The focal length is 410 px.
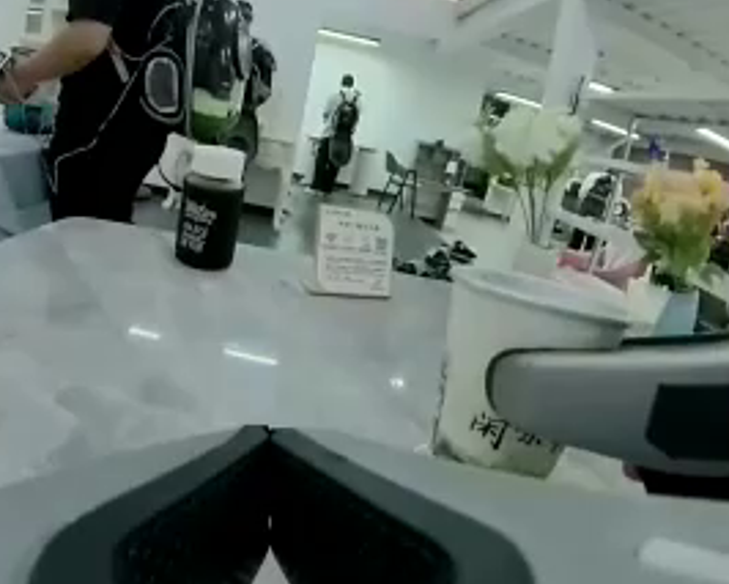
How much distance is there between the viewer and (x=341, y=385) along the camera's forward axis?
1.233 feet

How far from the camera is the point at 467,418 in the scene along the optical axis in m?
0.162

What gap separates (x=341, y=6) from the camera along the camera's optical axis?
14.085ft

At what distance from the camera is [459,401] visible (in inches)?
6.44

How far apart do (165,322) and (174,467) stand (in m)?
0.329

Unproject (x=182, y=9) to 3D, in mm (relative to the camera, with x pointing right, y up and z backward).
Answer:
(-441, 718, -831)

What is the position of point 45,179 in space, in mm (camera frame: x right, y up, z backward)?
(-879, 295, -904)

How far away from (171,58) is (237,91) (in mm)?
220

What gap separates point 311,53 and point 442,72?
242.3 cm

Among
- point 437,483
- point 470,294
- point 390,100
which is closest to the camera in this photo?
point 437,483

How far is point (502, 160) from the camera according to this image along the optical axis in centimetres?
49.5

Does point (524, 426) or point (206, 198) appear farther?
point (206, 198)

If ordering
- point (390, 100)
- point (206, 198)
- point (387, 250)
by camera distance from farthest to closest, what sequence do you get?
point (390, 100), point (387, 250), point (206, 198)

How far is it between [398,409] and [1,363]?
32.7cm

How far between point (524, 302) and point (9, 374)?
1.086 feet

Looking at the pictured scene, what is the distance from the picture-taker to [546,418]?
13.2 centimetres

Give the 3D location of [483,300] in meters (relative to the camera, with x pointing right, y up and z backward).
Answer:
(0.043, -0.003, -0.153)

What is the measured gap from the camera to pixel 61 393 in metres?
0.246

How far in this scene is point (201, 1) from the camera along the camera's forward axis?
85.6 cm

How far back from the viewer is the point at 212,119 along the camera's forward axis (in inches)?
39.81

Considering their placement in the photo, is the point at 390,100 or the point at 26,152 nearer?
the point at 26,152

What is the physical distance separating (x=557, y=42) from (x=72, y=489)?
3.645 metres

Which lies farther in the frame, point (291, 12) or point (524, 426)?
point (291, 12)
